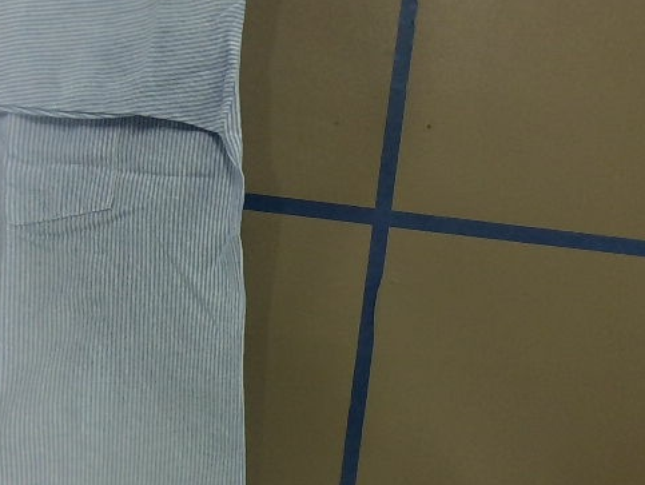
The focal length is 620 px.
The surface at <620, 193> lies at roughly 36.5 cm from the camera.
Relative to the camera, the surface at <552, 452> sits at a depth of 36.9 cm.
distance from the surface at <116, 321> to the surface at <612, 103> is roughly 32.0 cm
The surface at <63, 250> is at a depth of 36.6 cm.
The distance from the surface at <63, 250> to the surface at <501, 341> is 26.4 cm.
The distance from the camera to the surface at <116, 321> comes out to 36.5 cm.
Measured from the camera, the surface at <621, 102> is 36.4 cm away.
